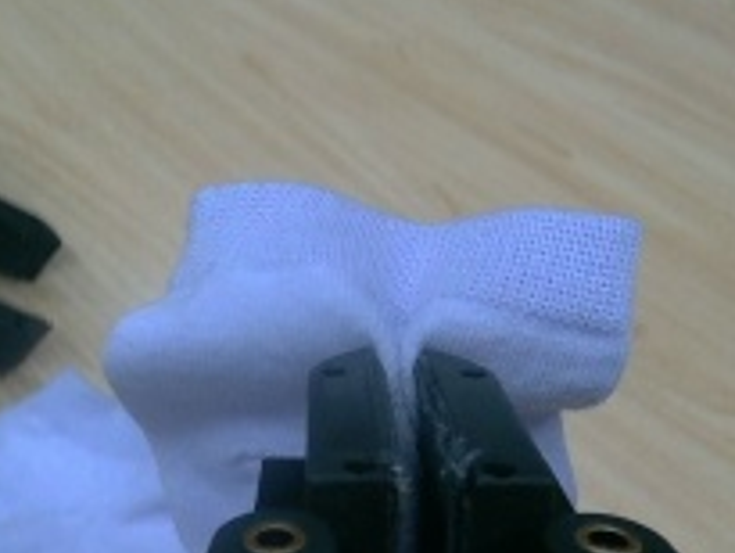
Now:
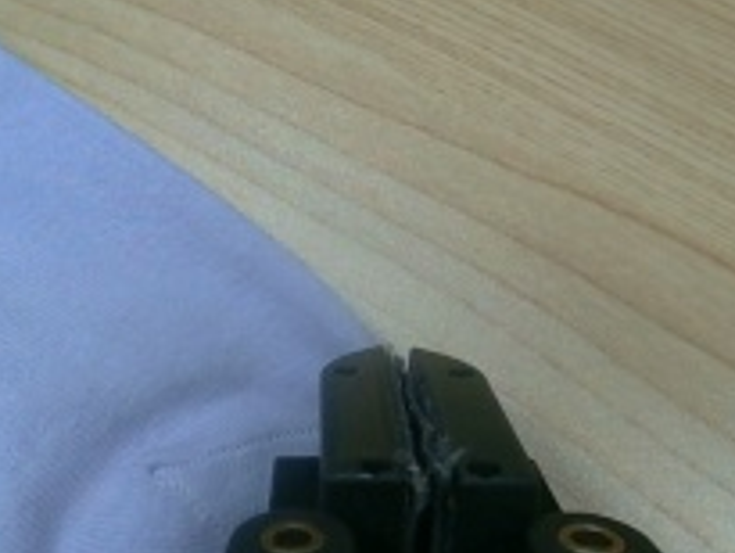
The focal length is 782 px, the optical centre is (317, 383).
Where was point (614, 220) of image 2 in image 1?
out of view
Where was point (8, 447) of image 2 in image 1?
out of view
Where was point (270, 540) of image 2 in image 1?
on the gripper
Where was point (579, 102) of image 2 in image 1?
out of view
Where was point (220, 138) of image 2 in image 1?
hidden
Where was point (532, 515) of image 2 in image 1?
on the gripper
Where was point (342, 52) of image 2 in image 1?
hidden
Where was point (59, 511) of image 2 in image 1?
out of view
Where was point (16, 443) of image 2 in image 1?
out of view
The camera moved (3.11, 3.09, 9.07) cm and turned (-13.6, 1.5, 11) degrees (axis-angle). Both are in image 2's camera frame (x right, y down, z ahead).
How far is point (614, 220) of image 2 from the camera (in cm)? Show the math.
Match in image 1: out of view, so can't triangulate
Depth ≈ 12.9 cm
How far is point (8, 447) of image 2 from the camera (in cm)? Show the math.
Match in image 1: out of view, so can't triangulate
Depth ≈ 9.4 cm
